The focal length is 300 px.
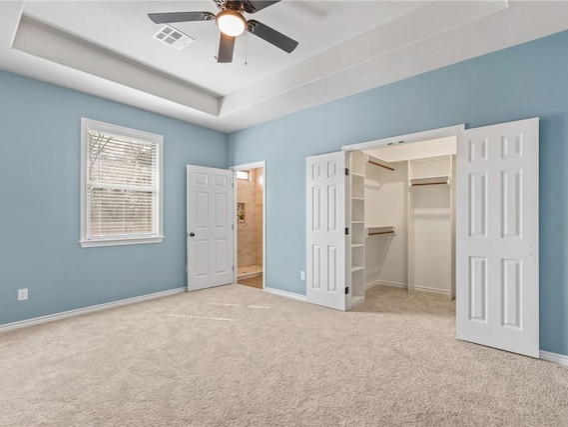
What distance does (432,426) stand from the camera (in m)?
1.75

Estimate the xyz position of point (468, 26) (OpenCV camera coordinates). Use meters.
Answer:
(1.61, -1.63, 2.56)

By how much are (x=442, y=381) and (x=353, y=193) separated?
8.73 feet

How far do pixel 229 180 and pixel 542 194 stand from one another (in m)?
4.53

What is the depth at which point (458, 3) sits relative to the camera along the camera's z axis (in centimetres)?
253

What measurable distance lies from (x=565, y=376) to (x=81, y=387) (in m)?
3.67

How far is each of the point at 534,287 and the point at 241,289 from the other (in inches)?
156

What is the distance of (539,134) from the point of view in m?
2.58

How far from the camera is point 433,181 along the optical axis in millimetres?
4663

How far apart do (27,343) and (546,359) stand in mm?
4840

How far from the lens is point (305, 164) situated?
4.45 meters

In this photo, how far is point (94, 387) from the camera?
225cm

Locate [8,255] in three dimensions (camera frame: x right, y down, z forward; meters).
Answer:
(-3.03, 0.46, 3.44)

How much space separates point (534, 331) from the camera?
2.52m

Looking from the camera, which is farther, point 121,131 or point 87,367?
point 121,131

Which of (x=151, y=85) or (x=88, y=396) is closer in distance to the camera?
(x=88, y=396)

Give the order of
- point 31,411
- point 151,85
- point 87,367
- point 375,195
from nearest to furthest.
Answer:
point 31,411, point 87,367, point 151,85, point 375,195

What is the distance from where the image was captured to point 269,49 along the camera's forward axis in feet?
11.3

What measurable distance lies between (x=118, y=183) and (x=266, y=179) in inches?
85.8

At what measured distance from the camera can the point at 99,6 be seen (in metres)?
2.80

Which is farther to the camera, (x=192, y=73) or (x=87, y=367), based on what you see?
(x=192, y=73)

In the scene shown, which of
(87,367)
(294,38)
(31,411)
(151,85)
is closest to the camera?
(31,411)

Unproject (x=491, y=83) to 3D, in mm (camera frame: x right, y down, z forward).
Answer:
(2043, -1274, 2870)
